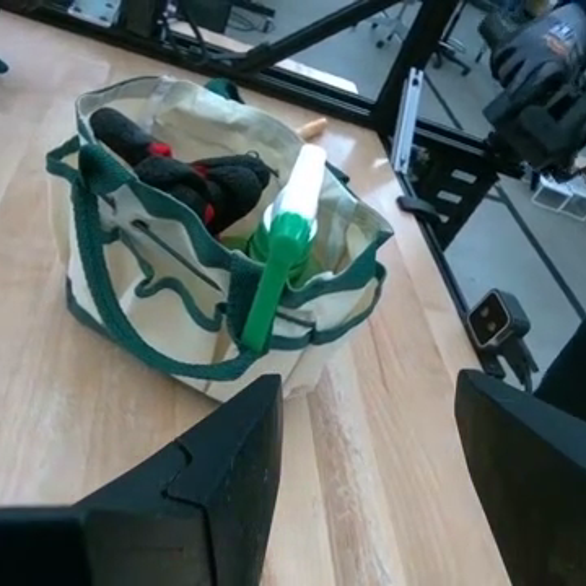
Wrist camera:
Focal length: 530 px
[request] For the fingers to point straight at the green spray bottle at 282,241, how much horizontal and vertical travel is needed in cm? Format: JSON Use signs: + is right and up.
[reply] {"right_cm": -2.4, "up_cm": 0.6}
[request] What forward distance along the gripper's pointing direction separates the fingertips from the green spray bottle at 282,241 in cm? Format: JSON
[reply] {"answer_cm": 10.3}
